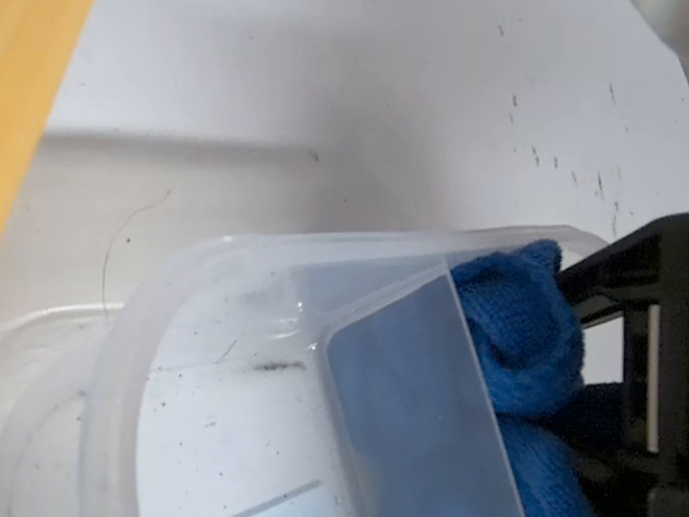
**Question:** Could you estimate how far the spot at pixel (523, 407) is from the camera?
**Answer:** roughly 6.8 in

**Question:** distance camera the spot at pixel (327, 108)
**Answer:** roughly 9.4 in

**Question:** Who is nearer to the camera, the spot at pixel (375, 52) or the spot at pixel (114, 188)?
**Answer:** the spot at pixel (114, 188)

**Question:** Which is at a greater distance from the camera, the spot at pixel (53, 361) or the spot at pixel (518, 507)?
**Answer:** the spot at pixel (518, 507)

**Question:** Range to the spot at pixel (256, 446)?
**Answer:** roughly 6.8 in

